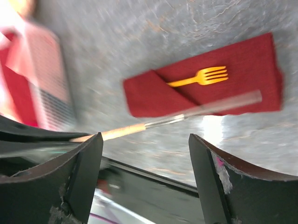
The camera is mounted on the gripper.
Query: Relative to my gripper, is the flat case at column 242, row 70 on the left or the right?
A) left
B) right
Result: B
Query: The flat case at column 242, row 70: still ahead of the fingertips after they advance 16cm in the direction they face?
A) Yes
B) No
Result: B
